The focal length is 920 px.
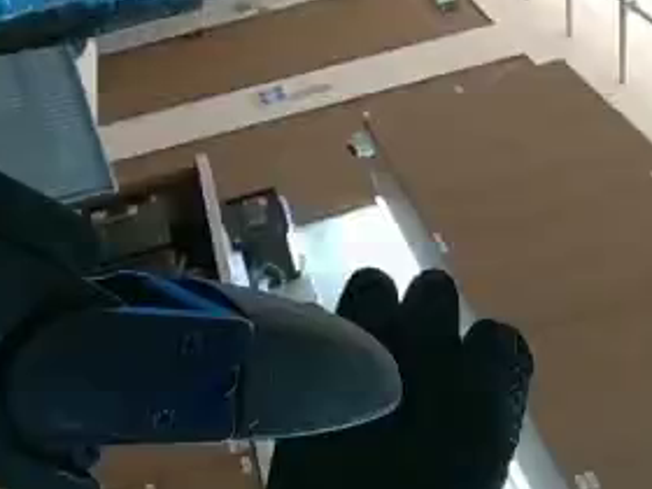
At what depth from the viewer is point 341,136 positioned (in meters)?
4.041

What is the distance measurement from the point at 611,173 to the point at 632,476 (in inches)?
53.39

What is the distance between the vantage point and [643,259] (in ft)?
10.307

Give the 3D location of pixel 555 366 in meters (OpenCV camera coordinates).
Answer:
(0.687, 0.363, 2.836)

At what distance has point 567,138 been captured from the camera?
12.214 ft

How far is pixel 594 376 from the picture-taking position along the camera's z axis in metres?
2.789

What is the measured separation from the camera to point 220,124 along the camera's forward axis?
166.51 inches

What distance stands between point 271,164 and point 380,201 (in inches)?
21.39

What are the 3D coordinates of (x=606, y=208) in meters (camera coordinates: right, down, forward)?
(1.008, -0.135, 3.365)

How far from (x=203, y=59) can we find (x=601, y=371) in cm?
277.5

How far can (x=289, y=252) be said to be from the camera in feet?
11.216

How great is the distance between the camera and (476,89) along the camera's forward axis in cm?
409.4

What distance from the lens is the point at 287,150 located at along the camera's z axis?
13.141 feet

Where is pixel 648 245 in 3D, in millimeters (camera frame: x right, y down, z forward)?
(1098, -1, 3202)

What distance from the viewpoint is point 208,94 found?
4447 mm

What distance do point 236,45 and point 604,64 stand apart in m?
1.868
